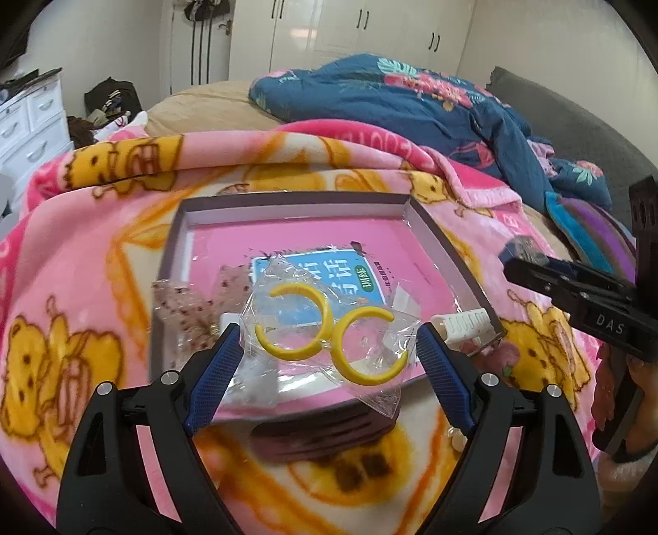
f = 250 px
Q: Distance between the dark purple scrunchie near (321, 432) and the shallow pink-lined box near (288, 208) please
Use cm. Tell me briefly.
A: approx 24.1 cm
Q: What's the depth to the spot at pixel (301, 79) in cm? Tell me briefly.
A: Depth: 55.6 cm.
Q: Distance of the speckled bow clip near (185, 305) from the lens in cm? Tell me briefly.
A: Roughly 16.7 cm.
Q: What depth does the camera see the shallow pink-lined box near (288, 208) at in cm? Tell me briefly.
A: Approximately 29.8 cm.
Q: Checking: how far is the spot at pixel (425, 148) from the speckled bow clip near (185, 305) in cm? Tell me briefly.
A: ~51.0 cm
Q: Which is more close to camera, the spot at pixel (425, 148) or the dark purple scrunchie near (321, 432)? Tell me briefly.
A: The dark purple scrunchie near (321, 432) is nearer.
Q: Straight-line distance, the spot at pixel (382, 184) to the spot at pixel (431, 331) in cm? Tell me briefly.
A: roughly 34.1 cm
